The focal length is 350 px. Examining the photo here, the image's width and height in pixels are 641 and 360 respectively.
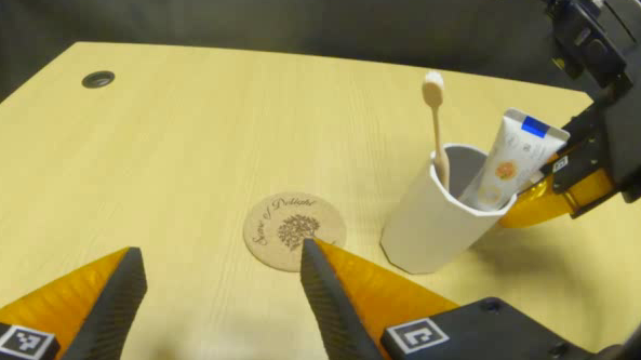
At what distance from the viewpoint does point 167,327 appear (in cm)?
24.5

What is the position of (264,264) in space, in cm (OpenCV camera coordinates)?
(-4.7, 9.0, 31.2)

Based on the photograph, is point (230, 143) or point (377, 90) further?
point (377, 90)

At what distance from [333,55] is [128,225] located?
552 millimetres

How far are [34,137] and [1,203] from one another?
132mm

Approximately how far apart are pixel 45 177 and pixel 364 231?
1.183 ft

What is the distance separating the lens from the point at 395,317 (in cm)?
10.0

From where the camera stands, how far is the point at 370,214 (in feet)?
1.23

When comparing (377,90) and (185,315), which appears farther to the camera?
(377,90)

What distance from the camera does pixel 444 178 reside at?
0.28 metres

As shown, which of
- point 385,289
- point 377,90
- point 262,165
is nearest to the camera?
point 385,289

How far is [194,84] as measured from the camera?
0.49m

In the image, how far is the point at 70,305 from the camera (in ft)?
0.27

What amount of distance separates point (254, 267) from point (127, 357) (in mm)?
146

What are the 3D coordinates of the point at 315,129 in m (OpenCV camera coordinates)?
(-0.007, -0.076, 0.459)

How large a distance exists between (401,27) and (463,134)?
29.5 centimetres

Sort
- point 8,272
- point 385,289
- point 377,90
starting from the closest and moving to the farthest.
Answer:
point 385,289
point 8,272
point 377,90

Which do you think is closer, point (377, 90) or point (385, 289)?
point (385, 289)

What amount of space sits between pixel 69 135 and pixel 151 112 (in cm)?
12.2

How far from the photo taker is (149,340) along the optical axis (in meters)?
0.23

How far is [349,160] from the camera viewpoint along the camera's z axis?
425mm

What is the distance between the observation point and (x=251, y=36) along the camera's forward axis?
0.63 m

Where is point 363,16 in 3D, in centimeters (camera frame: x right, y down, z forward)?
(10.4, -35.5, 61.8)
